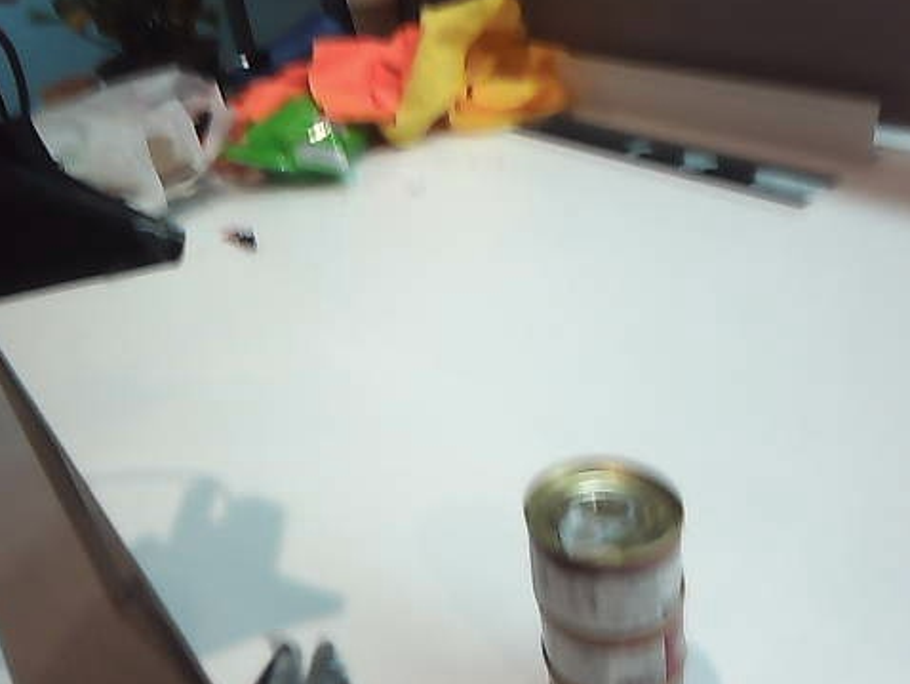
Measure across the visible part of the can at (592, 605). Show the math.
Physical span ~ 5.0 cm
Edges: (537, 607), (681, 604)
Apparent span = sqrt((681 - 537)**2 + (607 - 604)**2) = 144 px
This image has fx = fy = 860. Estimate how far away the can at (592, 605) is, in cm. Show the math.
Distance = focal length * physical span / apparent span = 860 * 5.0 / 144 = 29.9 cm
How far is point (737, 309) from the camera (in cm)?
58.6
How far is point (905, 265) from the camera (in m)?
0.59
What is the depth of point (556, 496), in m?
0.32
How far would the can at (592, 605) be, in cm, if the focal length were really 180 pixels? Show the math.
Distance = focal length * physical span / apparent span = 180 * 5.0 / 144 = 6.2 cm
